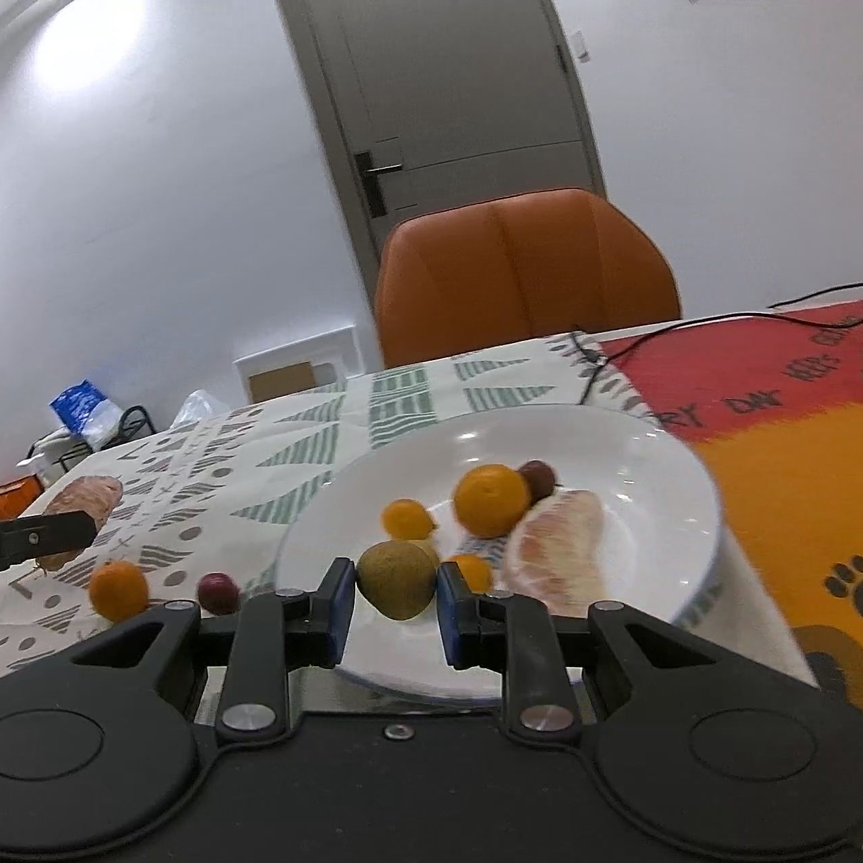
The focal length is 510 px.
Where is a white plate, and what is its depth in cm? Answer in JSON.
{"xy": [678, 477], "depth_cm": 21.1}
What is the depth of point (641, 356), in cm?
43.2
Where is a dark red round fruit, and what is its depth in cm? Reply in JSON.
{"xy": [218, 593], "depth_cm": 25.7}
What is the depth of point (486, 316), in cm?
74.8
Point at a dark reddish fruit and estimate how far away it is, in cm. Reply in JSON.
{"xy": [540, 478], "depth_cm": 25.2}
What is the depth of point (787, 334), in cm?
39.2
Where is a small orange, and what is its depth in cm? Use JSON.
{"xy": [407, 519], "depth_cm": 26.4}
